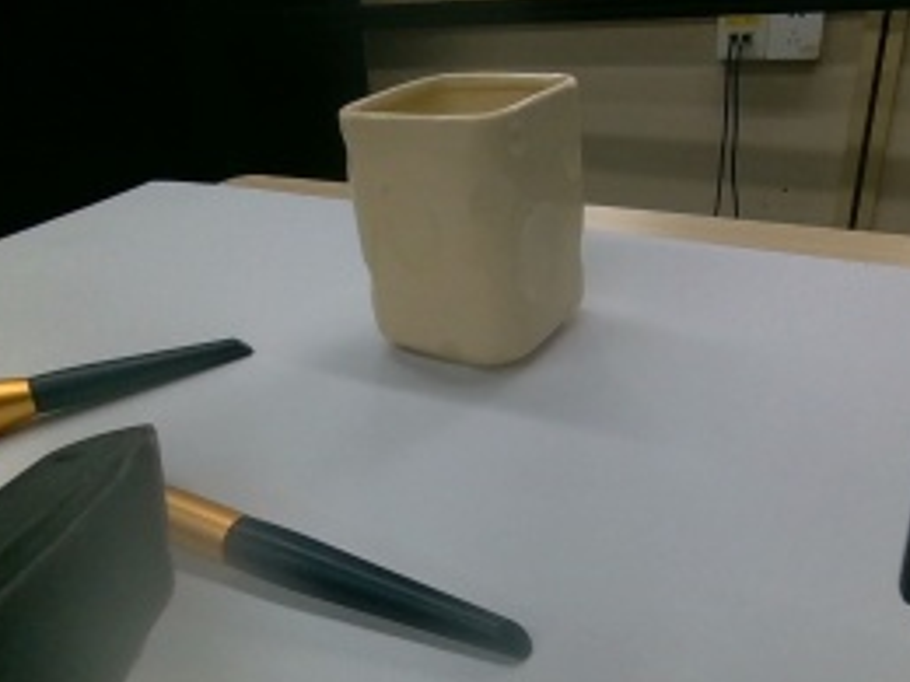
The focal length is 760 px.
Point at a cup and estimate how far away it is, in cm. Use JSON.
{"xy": [463, 138], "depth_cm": 27.5}
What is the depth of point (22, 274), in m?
0.51
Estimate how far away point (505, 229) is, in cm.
29.4
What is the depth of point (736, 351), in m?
0.33
